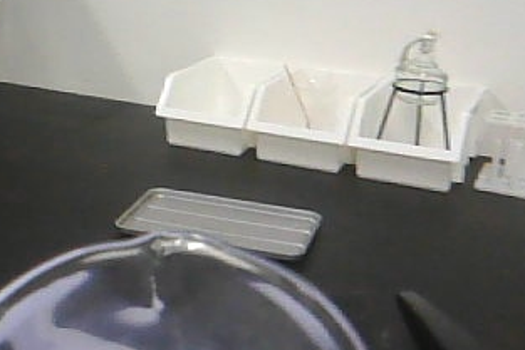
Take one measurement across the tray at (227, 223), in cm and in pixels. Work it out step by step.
Physical span ~ 23.5 cm
Edges: (130, 208), (312, 237)
Span in the image = sqrt((312 - 130)**2 + (237 - 208)**2) = 184 px
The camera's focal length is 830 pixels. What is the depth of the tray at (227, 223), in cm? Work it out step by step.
Depth = focal length * physical span / span in the image = 830 * 23.5 / 184 = 106.0 cm
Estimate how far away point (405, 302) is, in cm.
11.1
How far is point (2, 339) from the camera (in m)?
0.102
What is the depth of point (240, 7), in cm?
147.7
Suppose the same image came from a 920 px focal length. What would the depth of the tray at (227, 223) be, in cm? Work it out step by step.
Depth = focal length * physical span / span in the image = 920 * 23.5 / 184 = 117.5 cm
